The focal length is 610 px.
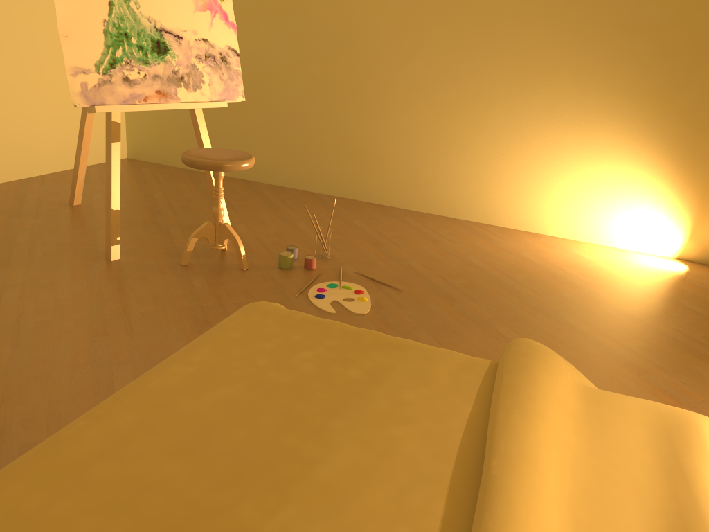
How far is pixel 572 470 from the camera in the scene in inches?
44.3

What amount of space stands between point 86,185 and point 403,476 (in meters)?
3.89

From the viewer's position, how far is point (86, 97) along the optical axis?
2791 mm

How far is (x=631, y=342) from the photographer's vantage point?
8.77 ft

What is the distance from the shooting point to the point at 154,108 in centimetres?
306

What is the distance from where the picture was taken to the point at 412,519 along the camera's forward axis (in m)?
0.98

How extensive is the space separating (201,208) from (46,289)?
1485 millimetres

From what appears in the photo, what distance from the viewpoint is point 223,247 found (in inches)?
123

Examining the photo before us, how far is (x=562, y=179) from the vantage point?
4005 millimetres

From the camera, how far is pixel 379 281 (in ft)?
10.1

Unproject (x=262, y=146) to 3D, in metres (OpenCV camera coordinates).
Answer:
(-0.72, -0.93, 4.76)

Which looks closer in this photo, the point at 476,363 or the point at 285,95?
the point at 476,363

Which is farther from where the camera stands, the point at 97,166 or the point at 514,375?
the point at 97,166

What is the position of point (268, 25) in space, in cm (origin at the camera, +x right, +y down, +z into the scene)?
(-62, -174, 444)

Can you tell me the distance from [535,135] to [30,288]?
120 inches

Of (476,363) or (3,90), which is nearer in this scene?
(476,363)

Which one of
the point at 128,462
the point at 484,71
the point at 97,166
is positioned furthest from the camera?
the point at 97,166

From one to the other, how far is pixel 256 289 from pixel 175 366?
1.52 m

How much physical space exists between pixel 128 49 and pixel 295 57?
170 cm

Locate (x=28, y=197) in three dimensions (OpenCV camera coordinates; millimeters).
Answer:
(-2081, -436, 3922)

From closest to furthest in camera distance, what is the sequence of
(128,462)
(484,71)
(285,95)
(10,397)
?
(128,462) < (10,397) < (484,71) < (285,95)

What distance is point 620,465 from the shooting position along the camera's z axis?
1165 mm

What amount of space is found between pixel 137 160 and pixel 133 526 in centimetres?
474
